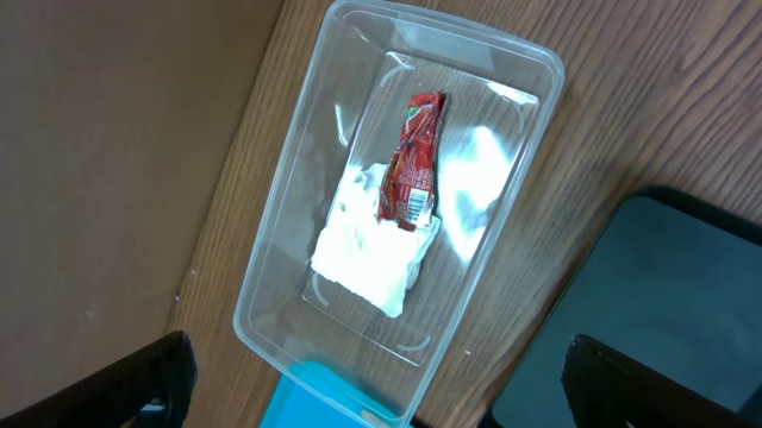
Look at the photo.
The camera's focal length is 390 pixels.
If the fingertips moved straight toward the red wrapper and could travel 50 cm, would they fall short of it?
[a] Yes
[b] No
b
Determine whether a 54 cm forward translation of the gripper moves the fingertips beyond the point level with the white napkin @ [369, 253].
[a] No
[b] Yes
b
